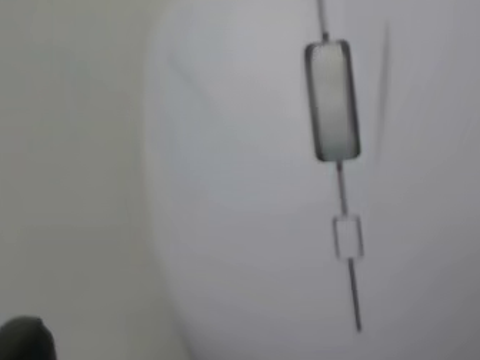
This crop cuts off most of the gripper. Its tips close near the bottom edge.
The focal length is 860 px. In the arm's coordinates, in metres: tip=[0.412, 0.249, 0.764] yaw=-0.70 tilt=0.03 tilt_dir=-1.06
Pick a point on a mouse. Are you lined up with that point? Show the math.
Mouse: pixel (345, 187)
Going straight down, the gripper lands at: (331, 346)
Error right in the picture ≈ 0.002 m
Error up in the picture ≈ 0.024 m
Picture right, in the arm's axes = (cos(yaw), sin(yaw)) = (cos(-0.70), sin(-0.70)) = (0.765, -0.644)
Picture up, in the arm's axes = (-sin(yaw), cos(yaw)) = (0.644, 0.765)
Move = error right × picture right + error up × picture up = 0.002 × (0.765, -0.644) + 0.024 × (0.644, 0.765) = (0.017, 0.017) m
Goal = tip + move = (0.412, 0.249) + (0.017, 0.017) = (0.429, 0.266) m
Distance to move = √(0.017² + 0.017²) = 0.024 m
Lined up (within 0.02 m)? 0.024 ≥ 0.02, so no
